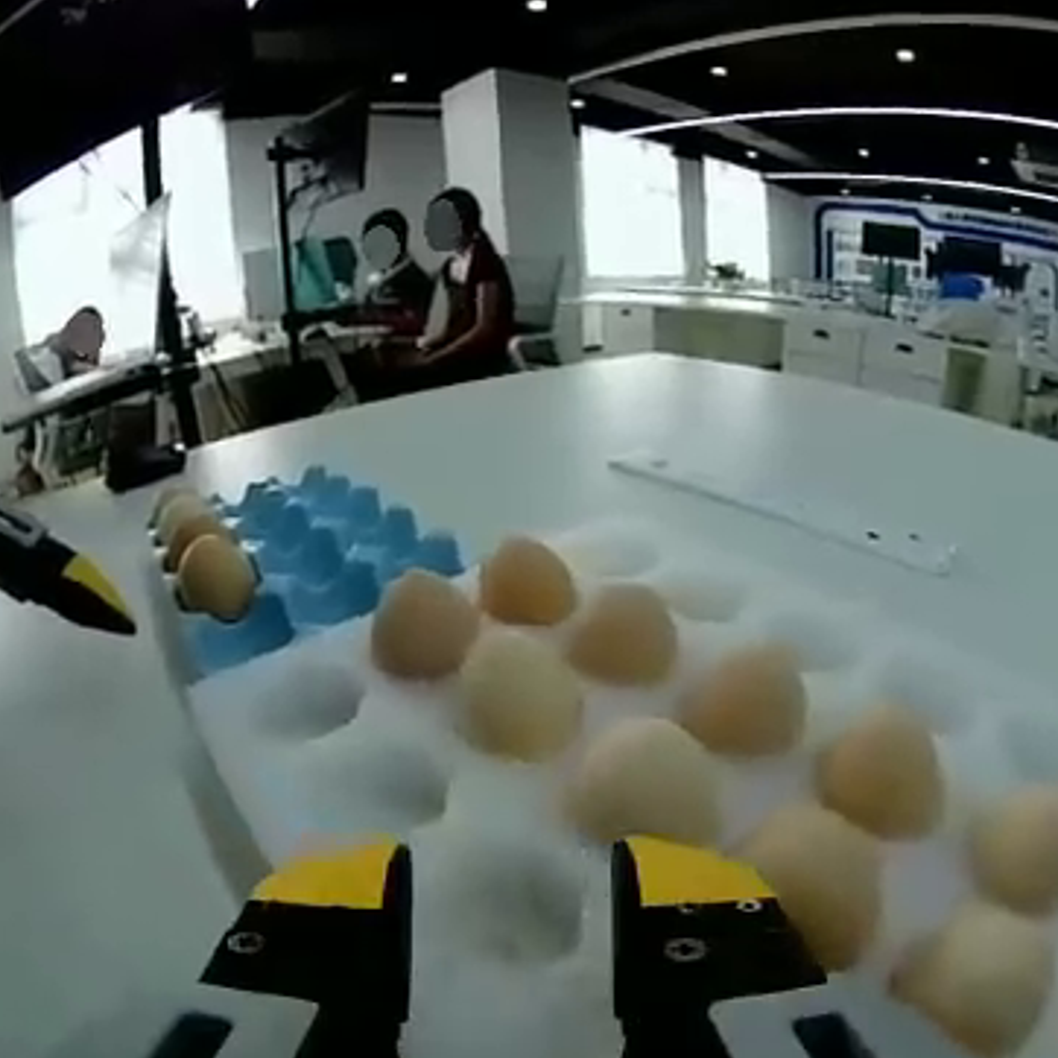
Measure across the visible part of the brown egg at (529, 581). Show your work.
True span ≈ 3.7 cm
Edge pixels: (480, 581), (571, 581)
Apparent span = 571 − 480 = 91 px
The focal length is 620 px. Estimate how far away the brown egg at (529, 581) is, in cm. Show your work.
Depth = focal length × true span ÷ apparent span = 620 × 3.7 ÷ 91 = 25.2 cm
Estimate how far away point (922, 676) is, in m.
0.187
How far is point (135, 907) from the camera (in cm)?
14.7
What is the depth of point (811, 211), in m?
5.769
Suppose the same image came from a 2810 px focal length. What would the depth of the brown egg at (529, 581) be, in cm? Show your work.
Depth = focal length × true span ÷ apparent span = 2810 × 3.7 ÷ 91 = 114.3 cm
